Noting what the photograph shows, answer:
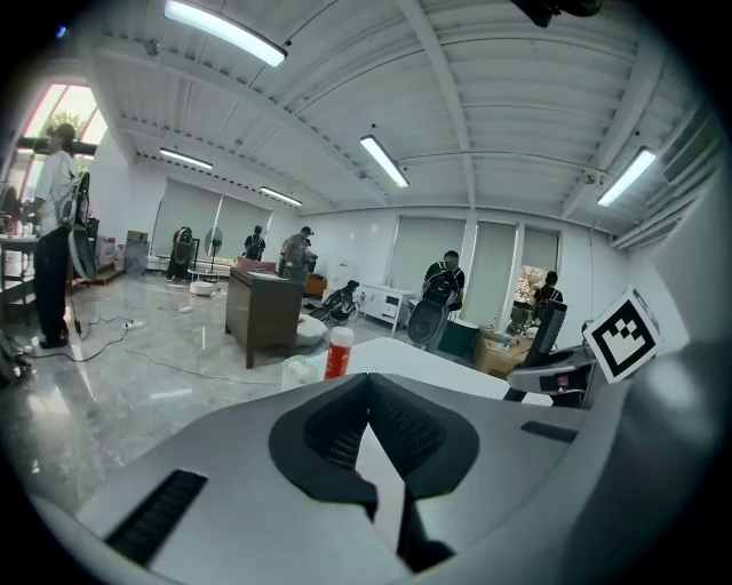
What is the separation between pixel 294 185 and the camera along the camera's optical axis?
4345 mm

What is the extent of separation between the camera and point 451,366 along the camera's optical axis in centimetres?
92.4

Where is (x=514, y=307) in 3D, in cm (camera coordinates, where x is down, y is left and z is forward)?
(39.4, -324.0, 315.7)

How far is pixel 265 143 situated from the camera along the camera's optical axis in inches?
101.28

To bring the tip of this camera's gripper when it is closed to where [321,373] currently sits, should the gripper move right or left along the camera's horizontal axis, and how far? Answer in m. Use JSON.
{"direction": "left", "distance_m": 0.194}

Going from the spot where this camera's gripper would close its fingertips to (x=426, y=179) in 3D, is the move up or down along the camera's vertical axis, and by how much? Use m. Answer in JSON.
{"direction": "up", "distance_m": 2.410}

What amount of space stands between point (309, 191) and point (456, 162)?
4157 mm

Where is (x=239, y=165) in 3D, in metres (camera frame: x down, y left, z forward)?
(-2.990, 3.041, 3.036)

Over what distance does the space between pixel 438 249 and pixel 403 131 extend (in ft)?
8.99

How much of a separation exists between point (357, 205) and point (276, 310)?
4.71m

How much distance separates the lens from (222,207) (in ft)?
13.67

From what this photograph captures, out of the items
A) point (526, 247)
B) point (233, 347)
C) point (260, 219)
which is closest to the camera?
point (233, 347)

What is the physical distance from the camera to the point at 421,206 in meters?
4.25

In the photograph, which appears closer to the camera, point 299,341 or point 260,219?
point 299,341

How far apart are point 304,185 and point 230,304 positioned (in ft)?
14.17

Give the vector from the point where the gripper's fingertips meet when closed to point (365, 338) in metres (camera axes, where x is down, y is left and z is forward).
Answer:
(0.821, 0.042, 2.931)

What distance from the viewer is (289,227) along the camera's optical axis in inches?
225.66

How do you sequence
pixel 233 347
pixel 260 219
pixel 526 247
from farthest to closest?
pixel 260 219, pixel 526 247, pixel 233 347

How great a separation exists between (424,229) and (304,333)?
12.713ft

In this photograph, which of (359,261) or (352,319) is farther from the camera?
(359,261)

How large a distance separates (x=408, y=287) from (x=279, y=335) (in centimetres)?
347.5

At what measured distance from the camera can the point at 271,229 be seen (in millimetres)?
5371

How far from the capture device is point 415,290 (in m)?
4.31

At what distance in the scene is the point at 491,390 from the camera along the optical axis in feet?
2.38

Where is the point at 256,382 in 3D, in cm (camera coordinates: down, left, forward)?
(78.2, 93.6, 122.4)

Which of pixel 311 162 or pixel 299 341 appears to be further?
pixel 311 162

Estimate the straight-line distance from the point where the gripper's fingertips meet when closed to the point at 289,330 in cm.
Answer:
175.8
